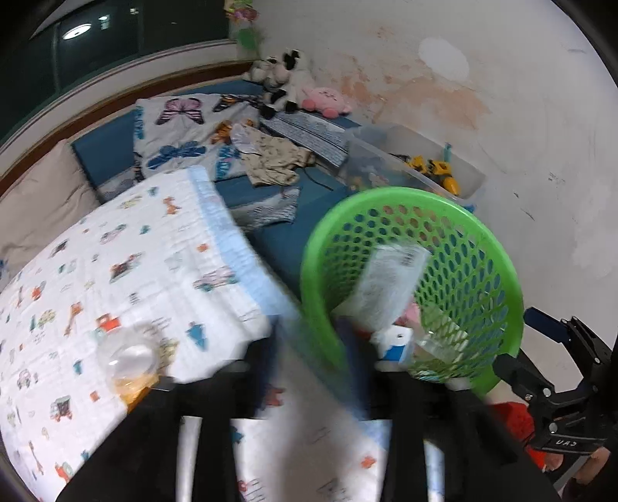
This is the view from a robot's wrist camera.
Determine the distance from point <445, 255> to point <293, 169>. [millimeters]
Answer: 759 mm
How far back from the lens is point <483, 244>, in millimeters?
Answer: 260 mm
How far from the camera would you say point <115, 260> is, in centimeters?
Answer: 24.3 cm
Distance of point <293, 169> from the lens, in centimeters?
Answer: 92.7 cm
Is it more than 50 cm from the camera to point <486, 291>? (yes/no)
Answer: no
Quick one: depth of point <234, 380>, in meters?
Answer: 0.070 m
